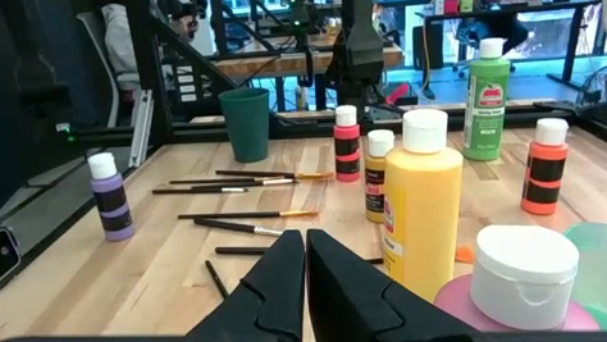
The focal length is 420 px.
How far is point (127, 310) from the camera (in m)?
0.369
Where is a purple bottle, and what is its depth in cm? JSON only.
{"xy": [110, 196], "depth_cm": 46.2}
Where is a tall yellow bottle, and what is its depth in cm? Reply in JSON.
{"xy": [424, 203], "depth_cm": 26.4}
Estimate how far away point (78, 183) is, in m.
2.747
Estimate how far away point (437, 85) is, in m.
3.738
